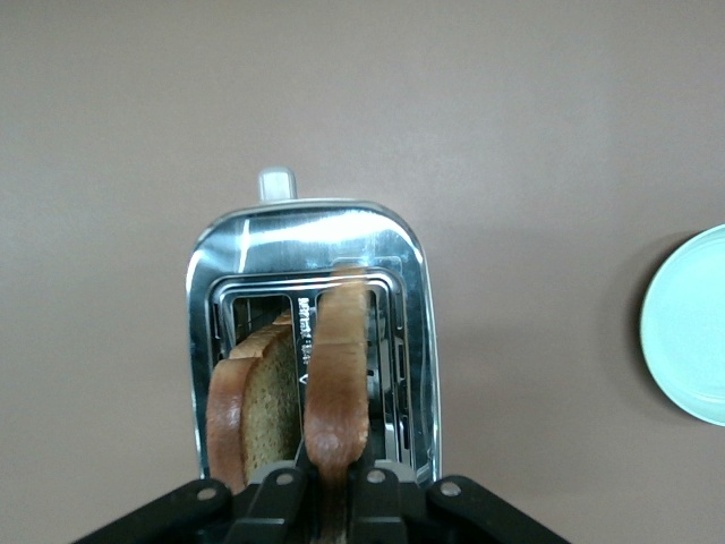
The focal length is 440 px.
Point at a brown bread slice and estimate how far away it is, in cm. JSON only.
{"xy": [341, 375], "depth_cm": 13.9}
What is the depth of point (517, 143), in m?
0.429
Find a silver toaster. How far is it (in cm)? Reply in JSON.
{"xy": [228, 261], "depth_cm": 26.2}
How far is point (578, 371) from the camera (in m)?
0.441
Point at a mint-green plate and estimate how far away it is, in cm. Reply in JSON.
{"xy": [691, 329], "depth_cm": 42.8}
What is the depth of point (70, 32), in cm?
43.8
